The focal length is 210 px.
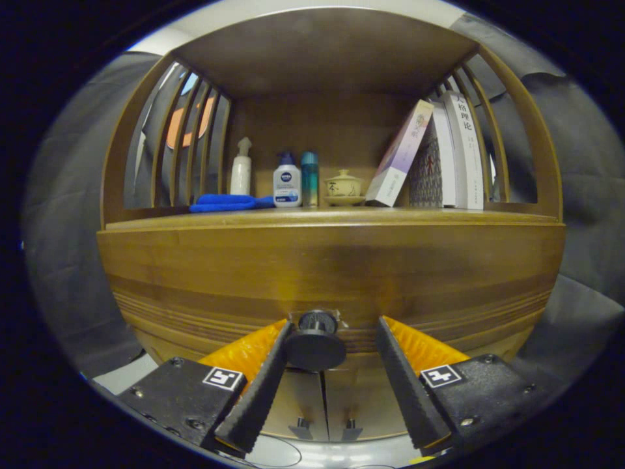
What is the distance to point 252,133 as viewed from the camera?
0.457 meters

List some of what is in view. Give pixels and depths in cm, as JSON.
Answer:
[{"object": "countertop", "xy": [329, 218], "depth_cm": 13.1}]

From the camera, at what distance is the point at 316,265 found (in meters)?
0.133

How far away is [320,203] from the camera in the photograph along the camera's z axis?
0.468 meters

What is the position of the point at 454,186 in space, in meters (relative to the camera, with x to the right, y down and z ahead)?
(0.230, -0.092, 0.277)

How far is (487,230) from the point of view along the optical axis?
113mm

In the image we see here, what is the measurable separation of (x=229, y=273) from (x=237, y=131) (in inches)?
19.03

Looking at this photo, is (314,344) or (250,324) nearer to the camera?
(314,344)

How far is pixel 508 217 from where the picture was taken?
11.1cm

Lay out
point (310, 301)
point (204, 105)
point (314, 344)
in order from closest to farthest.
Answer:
point (314, 344) < point (310, 301) < point (204, 105)

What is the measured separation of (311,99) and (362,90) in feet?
0.444

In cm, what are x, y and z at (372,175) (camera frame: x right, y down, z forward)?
(13.4, -15.5, 44.8)

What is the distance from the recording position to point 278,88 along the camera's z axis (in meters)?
0.405

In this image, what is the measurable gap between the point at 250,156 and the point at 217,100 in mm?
202

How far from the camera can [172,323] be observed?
155 millimetres

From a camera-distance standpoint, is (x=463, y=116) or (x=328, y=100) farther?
(x=328, y=100)

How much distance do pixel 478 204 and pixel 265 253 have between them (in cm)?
31.6

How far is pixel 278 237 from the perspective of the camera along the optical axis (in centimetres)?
13.1
